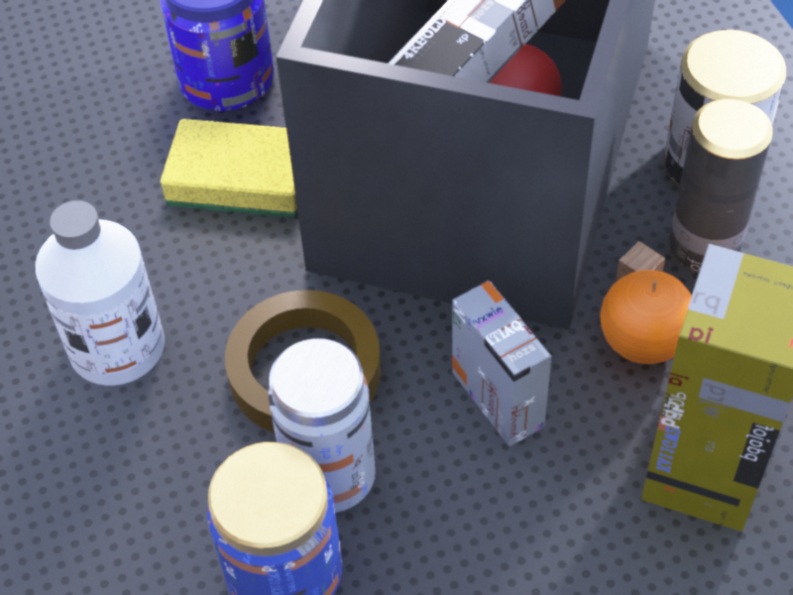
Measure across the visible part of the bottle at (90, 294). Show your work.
Actual size ≈ 6.7 cm
Edges: (49, 308), (147, 275)
Size in the image = √((147 − 49)² + (308 − 275)²) = 103 px
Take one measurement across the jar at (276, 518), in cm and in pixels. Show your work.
Actual size ≈ 7.5 cm
Edges: (207, 518), (335, 518)
Size in the image = 335 − 207 = 128 px
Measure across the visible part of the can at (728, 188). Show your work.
Actual size ≈ 5.2 cm
Edges: (681, 176), (756, 195)
Size in the image = √((756 − 681)² + (195 − 176)²) = 77 px
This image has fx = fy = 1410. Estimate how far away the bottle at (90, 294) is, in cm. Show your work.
Depth = focal length × actual size ÷ size in the image = 1410 × 6.7 ÷ 103 = 91.7 cm
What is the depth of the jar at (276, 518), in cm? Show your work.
Depth = focal length × actual size ÷ size in the image = 1410 × 7.5 ÷ 128 = 82.6 cm
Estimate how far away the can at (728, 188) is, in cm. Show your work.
Depth = focal length × actual size ÷ size in the image = 1410 × 5.2 ÷ 77 = 95.2 cm
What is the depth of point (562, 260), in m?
0.952
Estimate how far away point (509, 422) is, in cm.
93.6
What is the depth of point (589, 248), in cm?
102.9
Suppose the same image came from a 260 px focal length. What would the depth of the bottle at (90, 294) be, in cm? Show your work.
Depth = focal length × actual size ÷ size in the image = 260 × 6.7 ÷ 103 = 16.9 cm
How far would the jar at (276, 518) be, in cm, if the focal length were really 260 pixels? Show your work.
Depth = focal length × actual size ÷ size in the image = 260 × 7.5 ÷ 128 = 15.2 cm
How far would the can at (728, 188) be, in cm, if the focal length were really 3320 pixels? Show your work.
Depth = focal length × actual size ÷ size in the image = 3320 × 5.2 ÷ 77 = 224.2 cm
